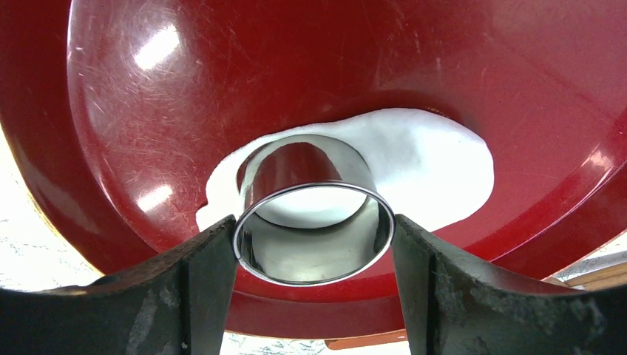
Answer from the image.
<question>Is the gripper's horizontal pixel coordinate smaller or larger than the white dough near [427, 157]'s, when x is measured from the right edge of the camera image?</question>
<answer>larger</answer>
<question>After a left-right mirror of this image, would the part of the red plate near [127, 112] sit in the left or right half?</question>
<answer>right</answer>
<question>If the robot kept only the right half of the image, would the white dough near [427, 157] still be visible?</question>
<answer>yes</answer>
